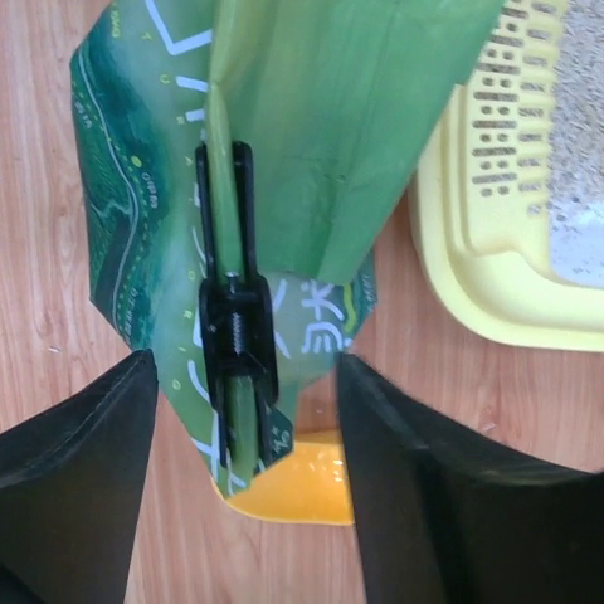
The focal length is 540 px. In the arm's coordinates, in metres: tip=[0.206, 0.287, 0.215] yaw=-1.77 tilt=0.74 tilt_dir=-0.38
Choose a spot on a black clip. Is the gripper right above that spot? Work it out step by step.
Black clip: pixel (235, 295)
Spot straight below the gripper: (225, 362)
Error right in the image ≈ 0.003 m
Error up in the image ≈ 0.019 m
Image right, in the arm's axes = (cos(yaw), sin(yaw)) = (cos(-1.77), sin(-1.77)) = (-0.198, -0.980)
Image up, in the arm's axes = (-sin(yaw), cos(yaw)) = (0.980, -0.198)
Move = error right × image right + error up × image up = 0.003 × (-0.198, -0.980) + 0.019 × (0.980, -0.198) = (0.018, -0.007) m
Target = tip + move = (0.206, 0.287) + (0.018, -0.007) = (0.224, 0.280) m
Distance to move = √(0.018² + (-0.007)²) = 0.019 m
Lined up (within 0.02 m)? 0.019 < 0.02, so yes
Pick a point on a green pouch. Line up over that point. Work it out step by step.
Green pouch: pixel (317, 81)
Spot straight below the gripper: (225, 362)
Error right in the image ≈ 0.033 m
Error up in the image ≈ 0.081 m
Image right, in the arm's axes = (cos(yaw), sin(yaw)) = (cos(-1.77), sin(-1.77)) = (-0.198, -0.980)
Image up, in the arm's axes = (-sin(yaw), cos(yaw)) = (0.980, -0.198)
Move = error right × image right + error up × image up = 0.033 × (-0.198, -0.980) + 0.081 × (0.980, -0.198) = (0.073, -0.048) m
Target = tip + move = (0.206, 0.287) + (0.073, -0.048) = (0.279, 0.239) m
Distance to move = √(0.073² + (-0.048)²) = 0.087 m
Already lined up (within 0.02 m)? 0.087 ≥ 0.02, so no
